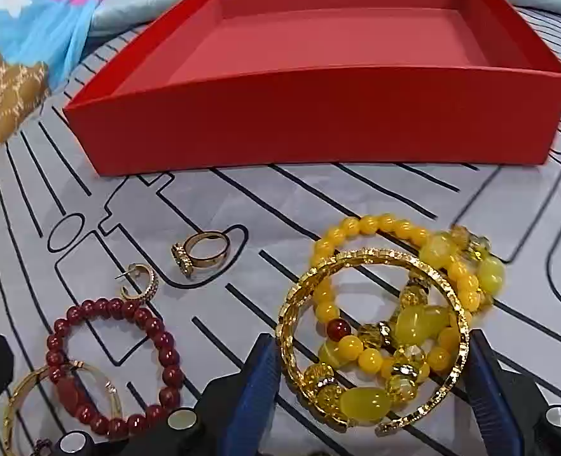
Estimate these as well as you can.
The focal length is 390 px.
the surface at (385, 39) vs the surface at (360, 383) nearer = surface at (360, 383)
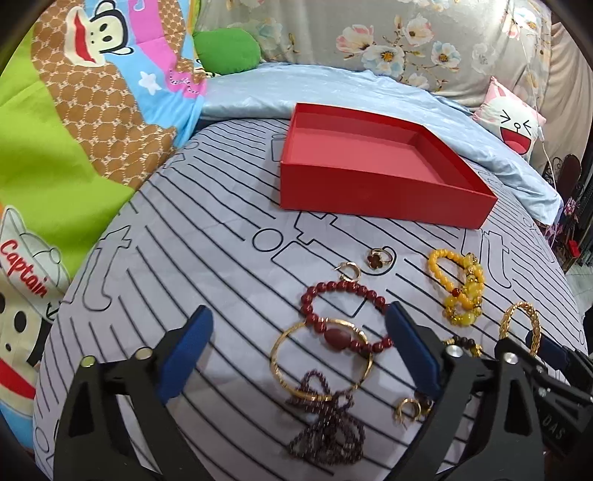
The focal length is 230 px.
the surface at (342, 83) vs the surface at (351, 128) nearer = surface at (351, 128)
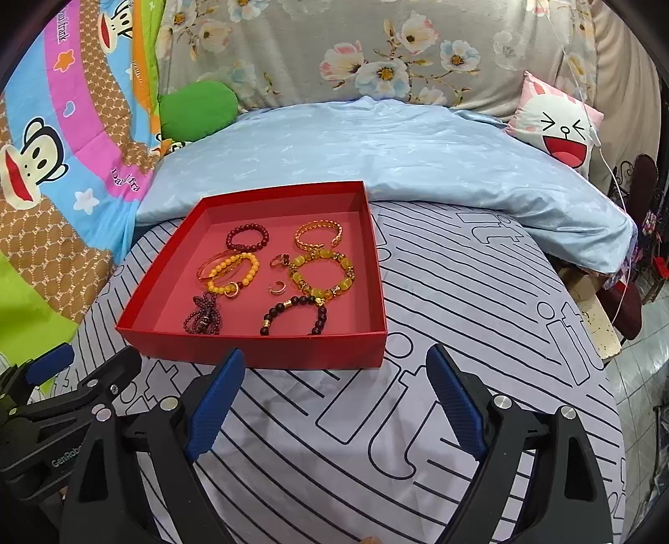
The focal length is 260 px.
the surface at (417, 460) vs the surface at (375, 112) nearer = surface at (417, 460)
